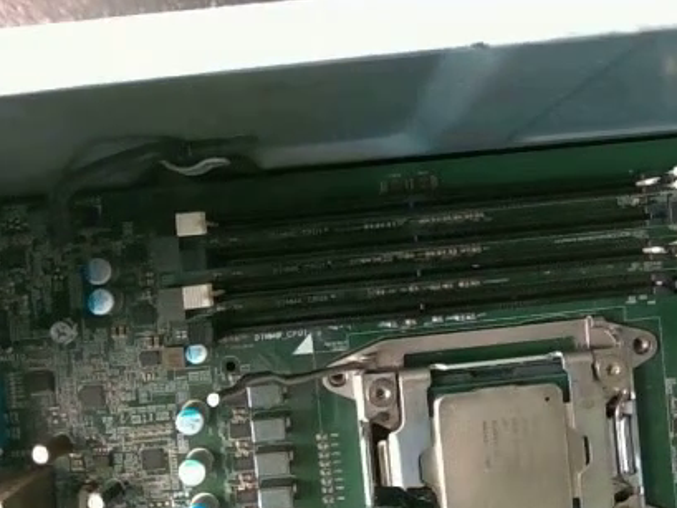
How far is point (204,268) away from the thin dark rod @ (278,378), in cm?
4.2 centimetres
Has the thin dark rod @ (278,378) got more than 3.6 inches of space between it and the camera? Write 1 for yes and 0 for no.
1
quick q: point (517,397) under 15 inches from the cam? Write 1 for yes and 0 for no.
1
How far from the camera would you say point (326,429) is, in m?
0.201 metres
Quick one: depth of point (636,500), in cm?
19.4 centimetres
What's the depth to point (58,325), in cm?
20.1 centimetres
